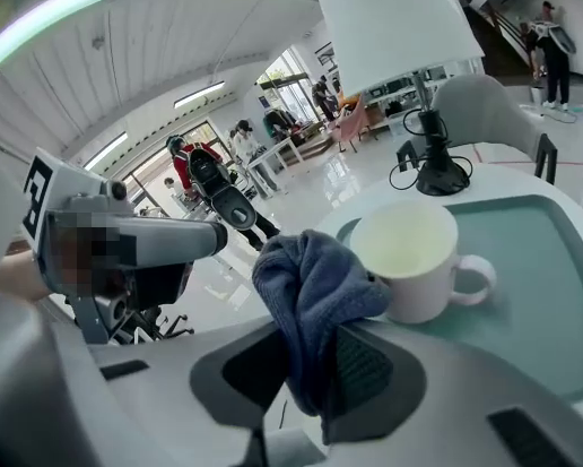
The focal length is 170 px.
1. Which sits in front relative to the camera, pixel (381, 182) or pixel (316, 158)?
pixel (381, 182)
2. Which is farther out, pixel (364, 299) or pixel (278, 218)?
pixel (278, 218)
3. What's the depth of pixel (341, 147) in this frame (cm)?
302
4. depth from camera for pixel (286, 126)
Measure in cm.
414
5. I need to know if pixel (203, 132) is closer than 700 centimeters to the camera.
yes
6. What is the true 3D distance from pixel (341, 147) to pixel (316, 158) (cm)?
58
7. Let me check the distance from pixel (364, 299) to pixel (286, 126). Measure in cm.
500
